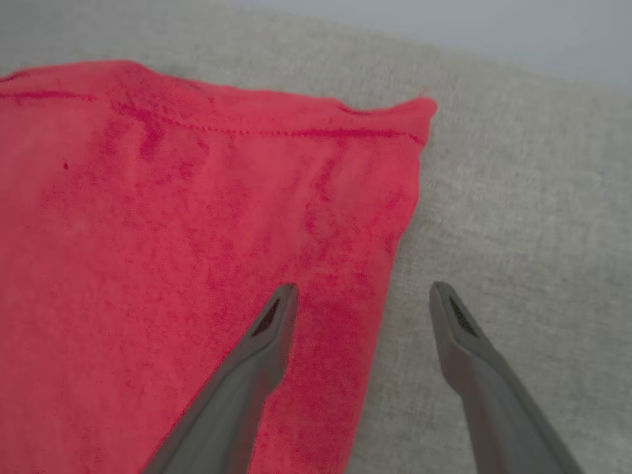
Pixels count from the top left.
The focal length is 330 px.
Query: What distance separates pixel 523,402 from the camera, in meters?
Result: 0.063
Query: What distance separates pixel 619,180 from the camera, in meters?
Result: 0.126
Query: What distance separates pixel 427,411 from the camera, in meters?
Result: 0.117
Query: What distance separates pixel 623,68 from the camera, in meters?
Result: 0.222
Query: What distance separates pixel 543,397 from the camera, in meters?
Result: 0.118
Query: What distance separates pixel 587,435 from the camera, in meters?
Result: 0.115
